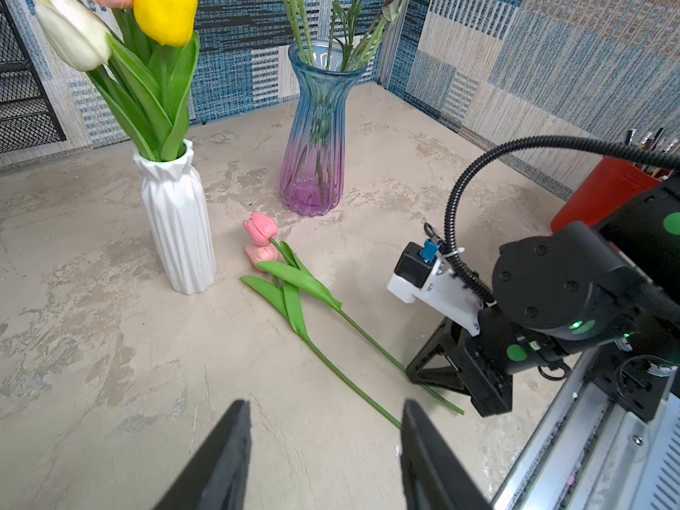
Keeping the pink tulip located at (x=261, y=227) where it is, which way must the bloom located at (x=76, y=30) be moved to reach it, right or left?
Right.
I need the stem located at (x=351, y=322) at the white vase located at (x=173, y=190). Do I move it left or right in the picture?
Left.
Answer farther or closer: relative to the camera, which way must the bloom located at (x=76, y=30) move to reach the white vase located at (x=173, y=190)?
Farther.
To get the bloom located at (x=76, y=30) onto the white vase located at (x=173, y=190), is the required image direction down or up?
Down.
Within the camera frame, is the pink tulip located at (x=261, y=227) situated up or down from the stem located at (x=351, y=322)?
Up.
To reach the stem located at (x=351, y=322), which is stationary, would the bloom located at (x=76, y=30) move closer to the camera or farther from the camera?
Farther.
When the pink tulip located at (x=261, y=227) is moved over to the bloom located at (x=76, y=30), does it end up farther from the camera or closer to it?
Closer.
